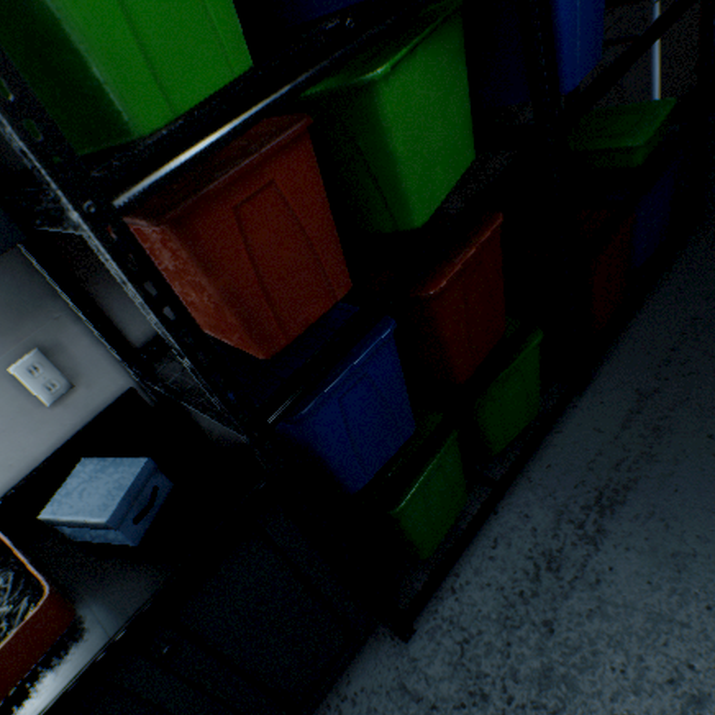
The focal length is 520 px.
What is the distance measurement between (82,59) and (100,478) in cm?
78

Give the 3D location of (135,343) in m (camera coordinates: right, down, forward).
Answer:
(-0.60, -0.03, 1.44)

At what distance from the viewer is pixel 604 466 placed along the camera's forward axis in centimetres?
180

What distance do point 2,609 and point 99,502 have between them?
25 cm

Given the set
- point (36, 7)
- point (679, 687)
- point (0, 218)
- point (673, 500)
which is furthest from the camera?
point (673, 500)

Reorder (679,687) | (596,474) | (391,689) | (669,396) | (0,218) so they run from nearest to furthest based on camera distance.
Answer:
(0,218), (679,687), (391,689), (596,474), (669,396)

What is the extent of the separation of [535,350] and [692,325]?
85 centimetres

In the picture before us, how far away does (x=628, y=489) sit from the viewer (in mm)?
1700

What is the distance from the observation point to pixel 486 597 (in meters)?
1.59

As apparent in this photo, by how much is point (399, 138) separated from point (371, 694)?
5.00 ft

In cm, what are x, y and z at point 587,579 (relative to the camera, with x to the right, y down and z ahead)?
(70, 68, 153)

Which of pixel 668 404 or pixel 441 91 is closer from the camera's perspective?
pixel 441 91

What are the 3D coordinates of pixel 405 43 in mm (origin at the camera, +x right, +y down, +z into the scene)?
(105, -660, 1192)

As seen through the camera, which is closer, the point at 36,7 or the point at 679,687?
the point at 36,7

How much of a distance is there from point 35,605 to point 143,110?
2.90 ft

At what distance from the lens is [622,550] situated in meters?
1.56

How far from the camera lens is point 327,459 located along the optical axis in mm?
1267

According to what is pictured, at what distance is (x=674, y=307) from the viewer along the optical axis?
226 cm

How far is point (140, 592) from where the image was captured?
0.96m

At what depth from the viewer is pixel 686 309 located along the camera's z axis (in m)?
2.22

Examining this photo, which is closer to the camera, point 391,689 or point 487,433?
point 391,689

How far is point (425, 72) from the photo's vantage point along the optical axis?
1256mm

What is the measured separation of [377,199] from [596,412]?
48.7 inches
